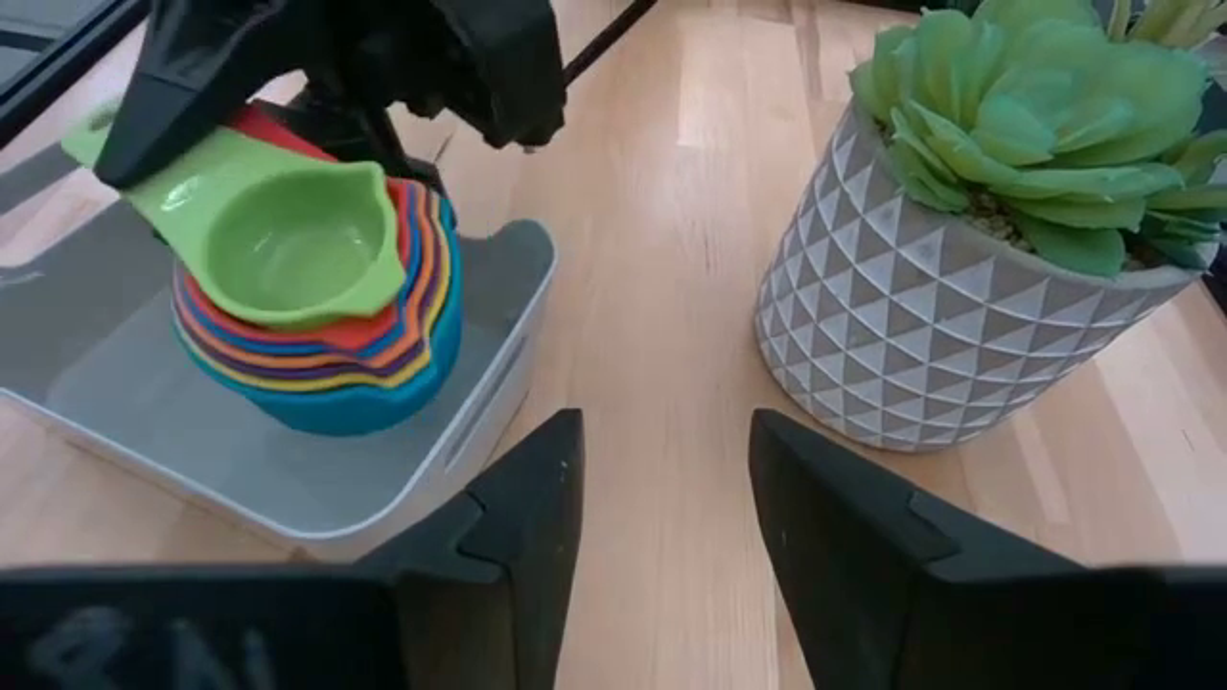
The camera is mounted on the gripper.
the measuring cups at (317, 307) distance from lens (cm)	16.2
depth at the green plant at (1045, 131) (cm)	18.1
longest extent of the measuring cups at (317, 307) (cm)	7.5
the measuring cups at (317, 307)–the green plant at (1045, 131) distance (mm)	212
